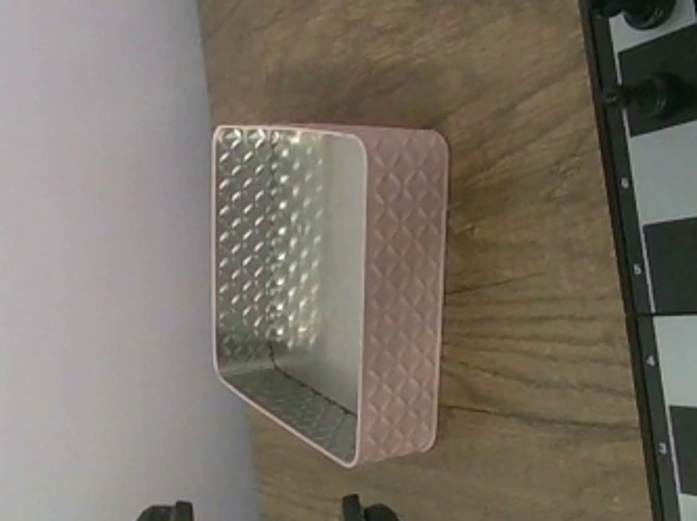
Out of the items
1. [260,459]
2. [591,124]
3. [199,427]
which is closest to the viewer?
[591,124]

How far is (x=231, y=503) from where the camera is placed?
69.1 centimetres

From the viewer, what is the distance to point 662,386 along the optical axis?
0.306 metres

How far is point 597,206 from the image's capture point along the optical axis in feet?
1.124

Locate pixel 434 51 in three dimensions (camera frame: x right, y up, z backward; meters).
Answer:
(0.042, 0.105, -0.417)

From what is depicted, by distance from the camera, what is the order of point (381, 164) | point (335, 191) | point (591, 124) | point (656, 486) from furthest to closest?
point (335, 191), point (381, 164), point (591, 124), point (656, 486)

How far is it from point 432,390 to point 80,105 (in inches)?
15.66

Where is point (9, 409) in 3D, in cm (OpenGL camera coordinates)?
(-26.0, -11.4, -60.2)

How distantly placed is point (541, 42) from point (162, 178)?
41.0cm

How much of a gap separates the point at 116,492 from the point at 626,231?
1.570 ft

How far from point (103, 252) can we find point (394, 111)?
1.031 feet

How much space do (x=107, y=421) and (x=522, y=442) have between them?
1.230ft

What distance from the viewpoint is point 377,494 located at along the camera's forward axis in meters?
0.494

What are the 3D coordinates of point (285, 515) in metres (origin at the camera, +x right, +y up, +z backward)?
(-0.047, -0.187, -0.597)

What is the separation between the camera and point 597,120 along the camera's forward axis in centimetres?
31.9

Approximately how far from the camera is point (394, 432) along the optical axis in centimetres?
42.6

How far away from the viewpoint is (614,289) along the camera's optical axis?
13.37 inches

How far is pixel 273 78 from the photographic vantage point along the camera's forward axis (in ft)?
1.819

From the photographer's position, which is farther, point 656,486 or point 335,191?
point 335,191

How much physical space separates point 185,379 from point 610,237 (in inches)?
17.03

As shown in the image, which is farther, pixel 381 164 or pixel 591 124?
pixel 381 164

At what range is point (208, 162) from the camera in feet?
2.342
